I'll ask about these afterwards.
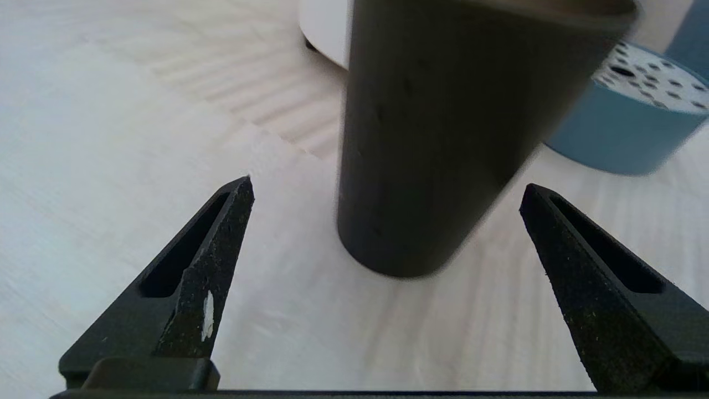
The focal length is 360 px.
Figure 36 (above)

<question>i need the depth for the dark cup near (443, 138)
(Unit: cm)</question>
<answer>approximately 10.7 centimetres</answer>
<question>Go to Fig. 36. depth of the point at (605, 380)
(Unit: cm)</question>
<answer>approximately 8.0 centimetres</answer>
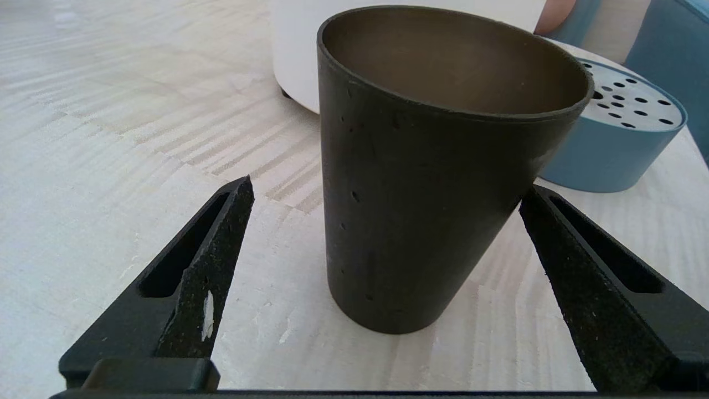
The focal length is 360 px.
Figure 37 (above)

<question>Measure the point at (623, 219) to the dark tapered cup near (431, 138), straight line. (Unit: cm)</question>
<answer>approximately 23.8 centimetres</answer>
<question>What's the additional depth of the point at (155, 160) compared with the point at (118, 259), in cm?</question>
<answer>approximately 6.5 centimetres</answer>
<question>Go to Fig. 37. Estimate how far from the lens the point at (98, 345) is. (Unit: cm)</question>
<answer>approximately 6.6 centimetres</answer>
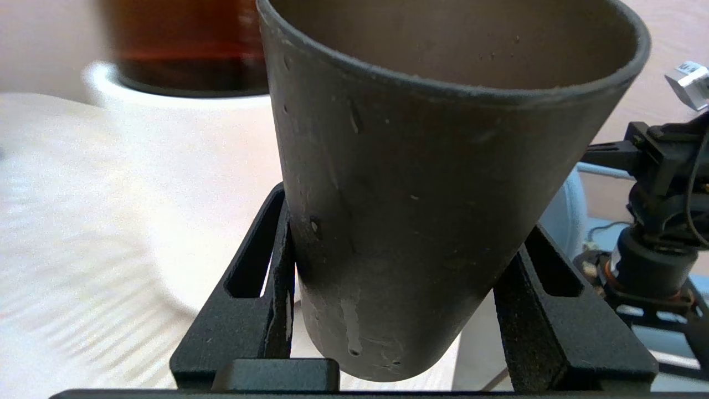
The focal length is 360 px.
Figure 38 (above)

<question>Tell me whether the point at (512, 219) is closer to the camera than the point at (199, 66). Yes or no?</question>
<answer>yes</answer>
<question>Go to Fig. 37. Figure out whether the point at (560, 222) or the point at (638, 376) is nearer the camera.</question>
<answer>the point at (638, 376)</answer>
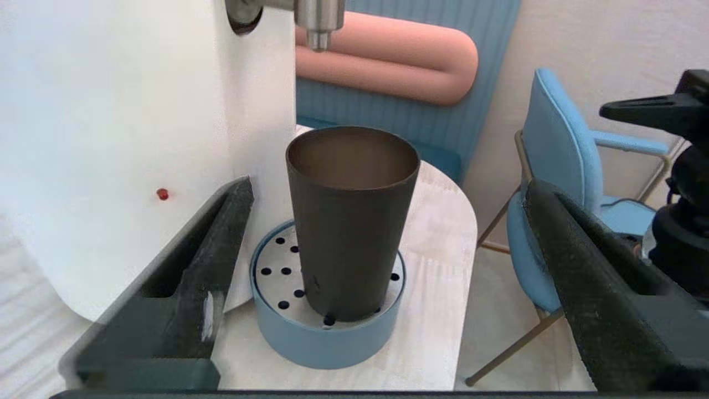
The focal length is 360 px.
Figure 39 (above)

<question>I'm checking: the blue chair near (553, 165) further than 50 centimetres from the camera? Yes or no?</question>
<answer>yes</answer>
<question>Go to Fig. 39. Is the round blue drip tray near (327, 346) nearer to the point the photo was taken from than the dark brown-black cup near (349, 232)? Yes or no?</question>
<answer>no</answer>
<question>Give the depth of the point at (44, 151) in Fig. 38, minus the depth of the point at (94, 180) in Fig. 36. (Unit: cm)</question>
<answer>52.2 centimetres</answer>
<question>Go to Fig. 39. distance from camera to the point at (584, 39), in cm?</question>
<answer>approximately 101.2 centimetres</answer>
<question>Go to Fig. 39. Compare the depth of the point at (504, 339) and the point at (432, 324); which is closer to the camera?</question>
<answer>the point at (432, 324)</answer>
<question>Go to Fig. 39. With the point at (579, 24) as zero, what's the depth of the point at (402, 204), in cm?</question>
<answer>approximately -77.9 centimetres</answer>
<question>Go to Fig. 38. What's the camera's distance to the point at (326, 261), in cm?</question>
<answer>approximately 8.4 centimetres</answer>
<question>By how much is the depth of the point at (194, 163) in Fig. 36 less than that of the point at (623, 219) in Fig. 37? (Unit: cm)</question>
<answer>3.7 centimetres</answer>
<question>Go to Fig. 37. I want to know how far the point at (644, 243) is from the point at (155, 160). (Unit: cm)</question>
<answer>approximately 34.0 centimetres</answer>
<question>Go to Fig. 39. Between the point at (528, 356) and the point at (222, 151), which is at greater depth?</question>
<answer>the point at (528, 356)</answer>
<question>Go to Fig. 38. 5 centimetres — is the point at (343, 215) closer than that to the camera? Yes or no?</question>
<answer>no</answer>
